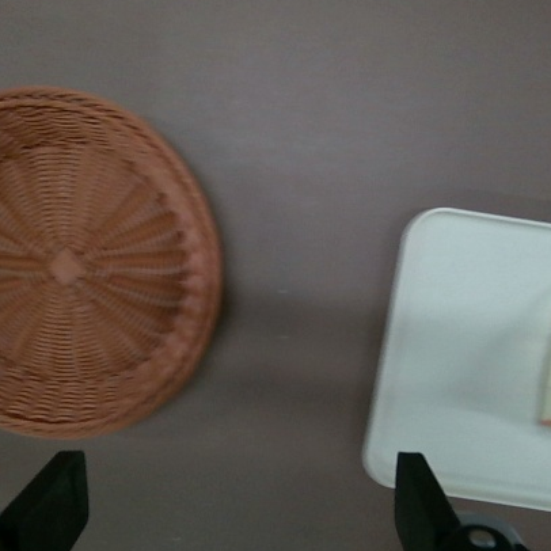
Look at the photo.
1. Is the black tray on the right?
The tray on the right is white, not black.
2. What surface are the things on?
A plain grey-brown surface
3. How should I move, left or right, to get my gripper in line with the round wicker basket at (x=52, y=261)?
I'm going with left.
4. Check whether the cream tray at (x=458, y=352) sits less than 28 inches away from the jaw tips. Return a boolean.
true
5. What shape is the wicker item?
Round
